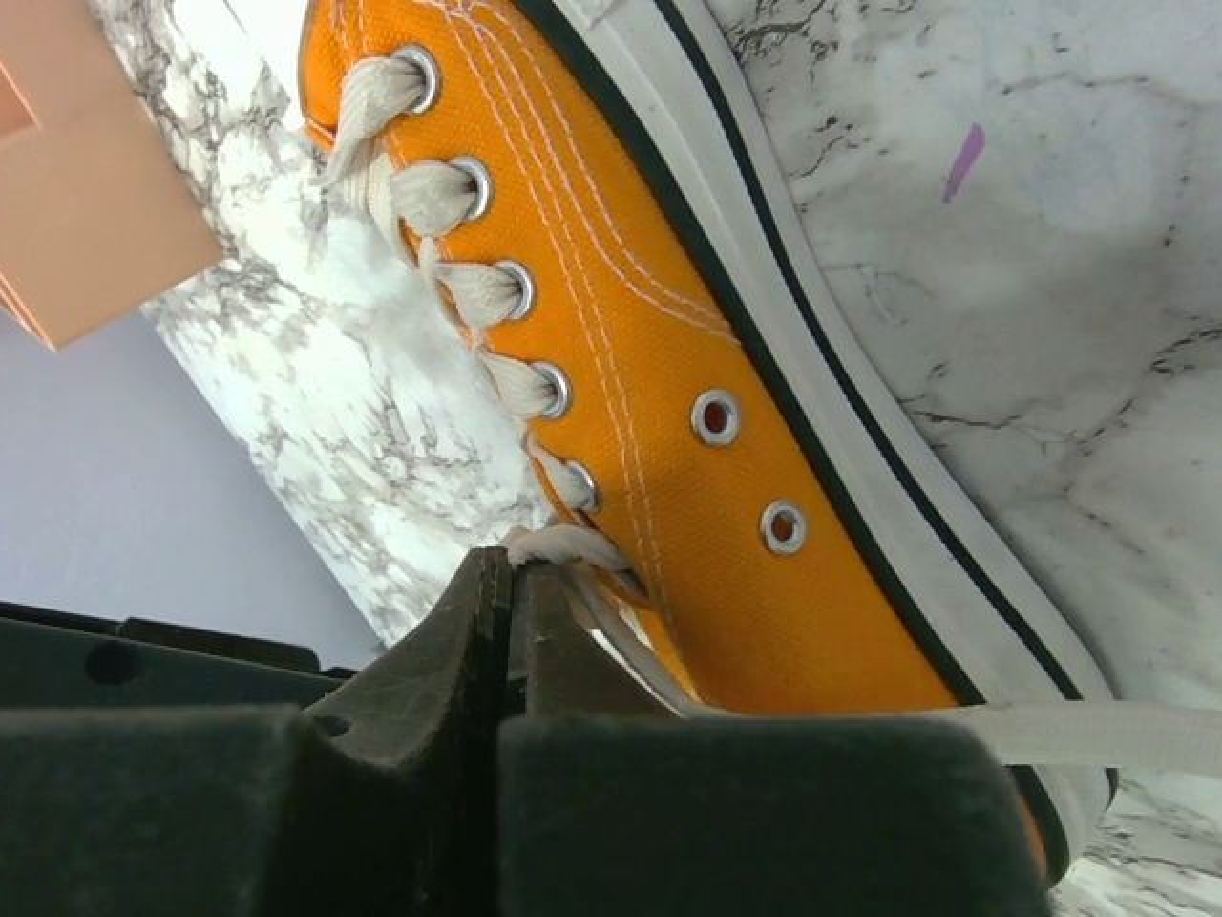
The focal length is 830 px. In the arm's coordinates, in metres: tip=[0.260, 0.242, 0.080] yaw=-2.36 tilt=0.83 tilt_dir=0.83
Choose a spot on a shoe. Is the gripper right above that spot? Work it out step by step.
Shoe: pixel (539, 132)
Spot straight below the gripper: (753, 383)
Gap right in the picture ~ -0.021 m
Gap up in the picture ~ 0.066 m
Picture right, in the arm's axes = (cos(yaw), sin(yaw)) = (cos(-2.36), sin(-2.36)) = (-0.710, -0.704)
Picture up, in the arm's axes = (-sin(yaw), cos(yaw)) = (0.704, -0.710)
Move = gap right * picture right + gap up * picture up = -0.021 * (-0.710, -0.704) + 0.066 * (0.704, -0.710) = (0.061, -0.032) m
New position = tip + move = (0.260, 0.242) + (0.061, -0.032) = (0.321, 0.210) m
Length of the move = sqrt(0.061**2 + (-0.032)**2) = 0.069 m
Lined up (within 0.02 m)? 0.069 >= 0.02, so no
